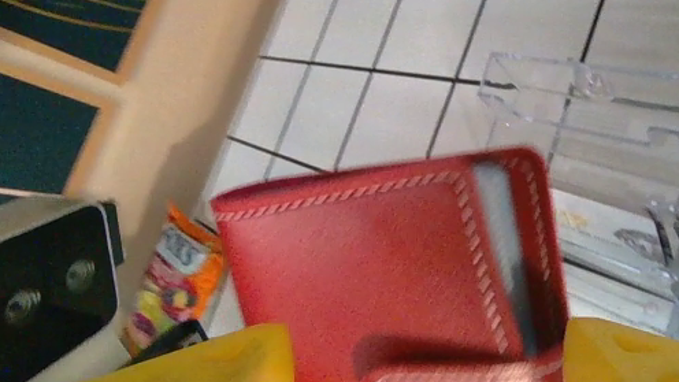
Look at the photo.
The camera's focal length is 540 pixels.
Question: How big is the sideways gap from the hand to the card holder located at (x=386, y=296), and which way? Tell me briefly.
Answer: Close to 0.8 centimetres left.

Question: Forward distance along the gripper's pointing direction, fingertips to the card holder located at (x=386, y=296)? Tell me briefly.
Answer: Still 2.1 centimetres.

